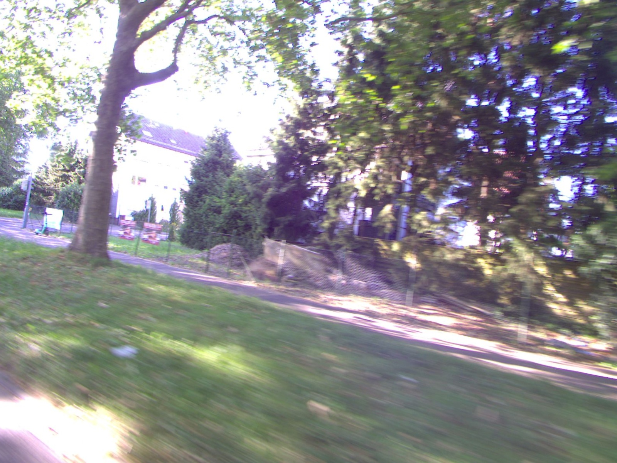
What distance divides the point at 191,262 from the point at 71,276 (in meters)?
9.38

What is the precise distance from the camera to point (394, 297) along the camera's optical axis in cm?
1261

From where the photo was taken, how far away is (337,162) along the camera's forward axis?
16633mm

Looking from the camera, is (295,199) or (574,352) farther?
(295,199)

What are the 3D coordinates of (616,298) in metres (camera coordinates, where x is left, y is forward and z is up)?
(-7.12, 8.68, -1.49)

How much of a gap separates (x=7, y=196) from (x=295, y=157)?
4964cm

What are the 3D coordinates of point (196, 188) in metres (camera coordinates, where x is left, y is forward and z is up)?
(7.41, 25.47, 2.76)

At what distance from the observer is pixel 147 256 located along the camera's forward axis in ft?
56.1

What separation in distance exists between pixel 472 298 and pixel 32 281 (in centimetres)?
1148

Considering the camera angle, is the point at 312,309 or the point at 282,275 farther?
the point at 282,275

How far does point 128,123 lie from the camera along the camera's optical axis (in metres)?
15.7

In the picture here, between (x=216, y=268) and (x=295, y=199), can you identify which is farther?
(x=295, y=199)

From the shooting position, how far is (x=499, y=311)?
10976 mm

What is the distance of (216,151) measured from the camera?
25.7m

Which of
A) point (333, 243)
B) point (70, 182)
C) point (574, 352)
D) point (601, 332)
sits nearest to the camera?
point (574, 352)

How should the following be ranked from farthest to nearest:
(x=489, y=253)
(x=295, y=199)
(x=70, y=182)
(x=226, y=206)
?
(x=70, y=182) → (x=226, y=206) → (x=295, y=199) → (x=489, y=253)

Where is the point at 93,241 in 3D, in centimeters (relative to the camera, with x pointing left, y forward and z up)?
(518, 922, -24)

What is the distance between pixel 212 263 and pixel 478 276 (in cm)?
1124

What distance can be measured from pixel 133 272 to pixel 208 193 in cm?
1687

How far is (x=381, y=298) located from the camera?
12440mm

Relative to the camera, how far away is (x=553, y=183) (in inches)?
396

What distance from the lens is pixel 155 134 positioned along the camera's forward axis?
5053 cm

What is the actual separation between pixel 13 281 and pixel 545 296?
13.1m
